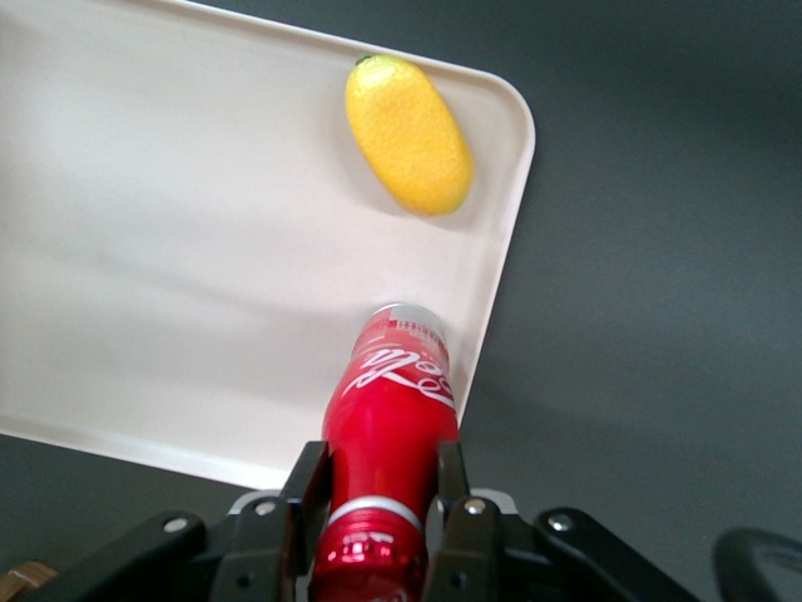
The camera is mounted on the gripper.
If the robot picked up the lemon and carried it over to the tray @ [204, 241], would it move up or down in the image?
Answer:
down
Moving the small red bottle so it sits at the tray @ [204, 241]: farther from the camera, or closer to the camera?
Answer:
farther
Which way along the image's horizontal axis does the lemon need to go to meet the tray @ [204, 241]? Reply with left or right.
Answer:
left
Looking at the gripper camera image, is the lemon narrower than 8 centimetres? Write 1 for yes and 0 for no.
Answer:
1
